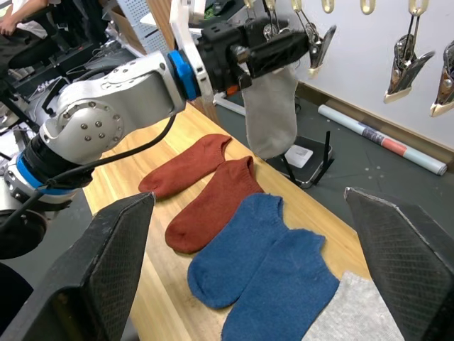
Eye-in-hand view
What's the camera's distance to the light grey sock near (268,99) in mm? 359 millimetres
Which is nearer to the camera, would you say: the blue sock near (224,266) or the metal clip near (442,102)? the metal clip
